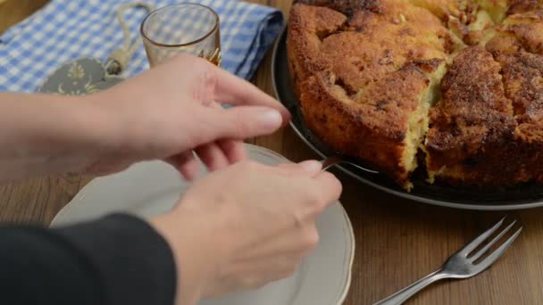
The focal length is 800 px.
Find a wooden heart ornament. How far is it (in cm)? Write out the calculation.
Pixel: (79, 78)
Edge pixels: (37, 90), (122, 78)
Span in the image = √((122 - 37)² + (90 - 78)²) = 86 px
Real span ≈ 6.8 cm
Depth = focal length × real span / span in the image = 800 × 6.8 / 86 = 63.3 cm
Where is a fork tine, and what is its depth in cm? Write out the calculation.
Pixel: (491, 243)
Edge pixels: (470, 260), (515, 220)
Span in the image = √((515 - 470)² + (260 - 220)²) = 60 px
Real span ≈ 3.8 cm
Depth = focal length × real span / span in the image = 800 × 3.8 / 60 = 50.7 cm
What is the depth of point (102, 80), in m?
0.634
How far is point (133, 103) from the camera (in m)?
0.441
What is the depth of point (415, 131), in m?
0.515
